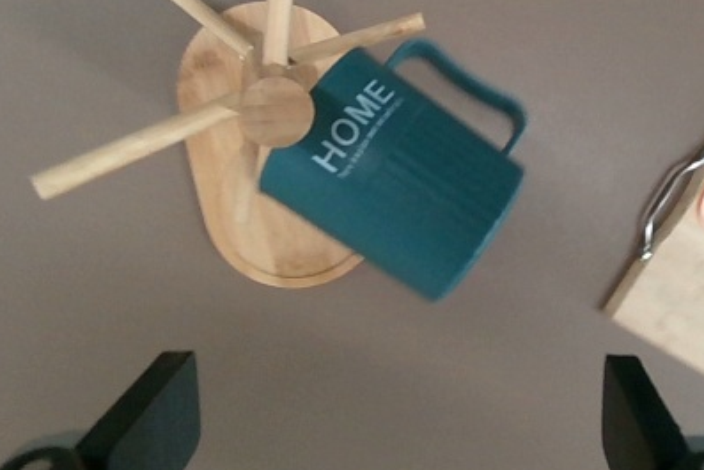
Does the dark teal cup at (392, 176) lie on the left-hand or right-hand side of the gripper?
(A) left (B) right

A

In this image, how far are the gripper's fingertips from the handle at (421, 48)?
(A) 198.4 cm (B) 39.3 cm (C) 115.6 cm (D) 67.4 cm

B

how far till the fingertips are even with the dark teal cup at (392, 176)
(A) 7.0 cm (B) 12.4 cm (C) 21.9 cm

B

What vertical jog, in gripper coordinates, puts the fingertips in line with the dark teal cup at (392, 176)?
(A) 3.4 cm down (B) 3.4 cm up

B

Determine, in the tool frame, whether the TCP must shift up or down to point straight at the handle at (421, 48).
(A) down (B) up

B

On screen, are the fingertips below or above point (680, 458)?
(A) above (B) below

A

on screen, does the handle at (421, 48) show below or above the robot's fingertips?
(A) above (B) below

A

